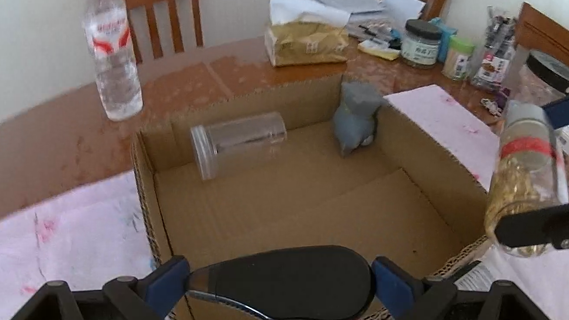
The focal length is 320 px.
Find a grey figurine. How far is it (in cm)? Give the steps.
Pixel: (354, 125)
Opposite edges: (347, 154), (366, 82)
Span in pixels = sqrt((366 - 347)^2 + (154 - 82)^2) = 74 px
Actual span: about 7.9 cm
Distance = focal length * actual span / span in pixels = 320 * 7.9 / 74 = 34.2 cm
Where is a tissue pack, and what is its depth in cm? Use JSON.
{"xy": [307, 42], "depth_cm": 49.0}
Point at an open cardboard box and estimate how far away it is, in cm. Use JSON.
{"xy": [146, 196], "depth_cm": 23.8}
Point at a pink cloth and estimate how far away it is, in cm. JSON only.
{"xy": [46, 240], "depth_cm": 27.3}
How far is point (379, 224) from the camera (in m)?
0.282
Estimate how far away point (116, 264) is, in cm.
26.4
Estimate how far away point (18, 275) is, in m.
0.242
